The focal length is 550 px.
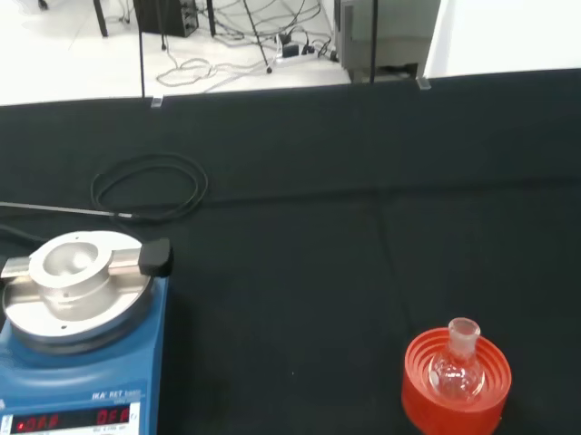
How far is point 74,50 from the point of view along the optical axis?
2883 mm

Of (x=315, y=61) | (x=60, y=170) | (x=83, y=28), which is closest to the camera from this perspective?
(x=60, y=170)

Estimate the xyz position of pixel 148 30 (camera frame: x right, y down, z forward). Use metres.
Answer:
(-0.774, -1.010, 2.991)

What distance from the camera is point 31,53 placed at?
9.406ft

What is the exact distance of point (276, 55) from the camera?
2.80m

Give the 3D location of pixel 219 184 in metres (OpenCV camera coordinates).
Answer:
(-0.110, -0.051, 0.822)

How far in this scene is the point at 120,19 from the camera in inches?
125.64

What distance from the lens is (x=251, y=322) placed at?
0.62 metres

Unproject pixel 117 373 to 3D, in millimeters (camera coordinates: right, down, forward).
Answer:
(-161, 143, 511)

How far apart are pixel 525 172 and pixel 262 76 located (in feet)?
6.48

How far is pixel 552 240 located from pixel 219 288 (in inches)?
16.71

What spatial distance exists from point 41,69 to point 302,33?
1.33m

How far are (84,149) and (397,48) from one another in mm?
1783

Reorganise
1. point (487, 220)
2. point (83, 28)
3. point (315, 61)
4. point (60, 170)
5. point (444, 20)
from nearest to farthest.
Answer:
point (487, 220) → point (60, 170) → point (444, 20) → point (315, 61) → point (83, 28)

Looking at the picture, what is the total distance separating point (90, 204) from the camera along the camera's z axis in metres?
0.79

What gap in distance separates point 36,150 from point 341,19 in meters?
1.74

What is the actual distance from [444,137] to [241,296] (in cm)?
45.6

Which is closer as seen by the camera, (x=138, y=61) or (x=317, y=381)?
(x=317, y=381)

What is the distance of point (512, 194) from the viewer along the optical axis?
30.96 inches

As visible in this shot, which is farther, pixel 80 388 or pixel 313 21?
pixel 313 21

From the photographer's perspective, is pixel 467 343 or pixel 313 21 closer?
pixel 467 343

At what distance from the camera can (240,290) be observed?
2.164 feet

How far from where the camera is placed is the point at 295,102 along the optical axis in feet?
3.30
